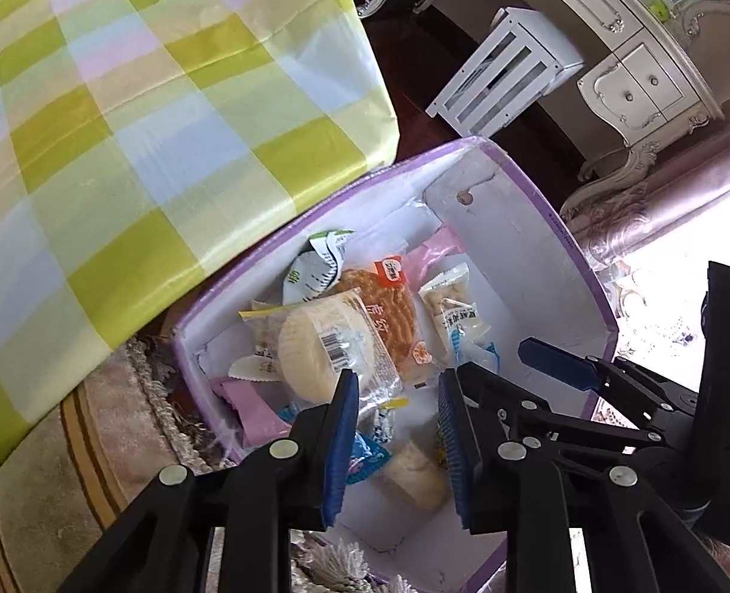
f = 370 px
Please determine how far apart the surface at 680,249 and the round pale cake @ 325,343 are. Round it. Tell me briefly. Estimated: 1.15 m.
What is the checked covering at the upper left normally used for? It looks like a tablecloth, which is used to cover and protect a table.
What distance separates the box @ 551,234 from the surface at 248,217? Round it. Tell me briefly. About 0.28 m apart.
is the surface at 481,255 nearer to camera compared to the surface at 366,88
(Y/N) N
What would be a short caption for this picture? Gripper over a box of wrapped snacks
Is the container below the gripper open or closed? It is open at the top, so its contents can be seen.
